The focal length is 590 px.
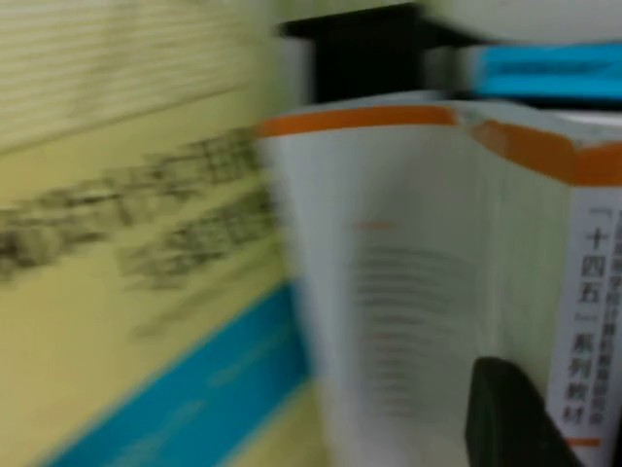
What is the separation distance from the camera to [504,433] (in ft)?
0.283

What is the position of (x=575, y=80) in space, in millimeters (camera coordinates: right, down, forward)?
(112, -66, 244)

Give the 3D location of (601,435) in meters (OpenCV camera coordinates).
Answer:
(0.051, 0.033, 0.101)

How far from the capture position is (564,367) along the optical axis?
99 mm

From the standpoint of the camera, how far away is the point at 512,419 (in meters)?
0.090

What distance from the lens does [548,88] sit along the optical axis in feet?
0.818

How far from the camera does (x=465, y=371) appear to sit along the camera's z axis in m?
0.143

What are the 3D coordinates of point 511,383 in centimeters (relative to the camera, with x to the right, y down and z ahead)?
(3.6, 2.5, 10.1)

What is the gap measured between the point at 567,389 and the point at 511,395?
0.035 ft

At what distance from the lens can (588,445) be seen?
0.339 feet

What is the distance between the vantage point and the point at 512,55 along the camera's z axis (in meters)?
0.255

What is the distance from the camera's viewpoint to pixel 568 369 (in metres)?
0.099

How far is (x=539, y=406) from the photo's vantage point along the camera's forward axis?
0.308 ft
